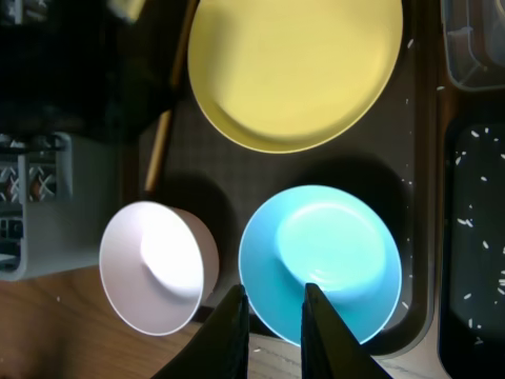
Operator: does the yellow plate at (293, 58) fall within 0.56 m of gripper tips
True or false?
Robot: True
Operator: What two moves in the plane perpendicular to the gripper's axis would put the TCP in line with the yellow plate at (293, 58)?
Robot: 0.018 m to the right / 0.051 m up
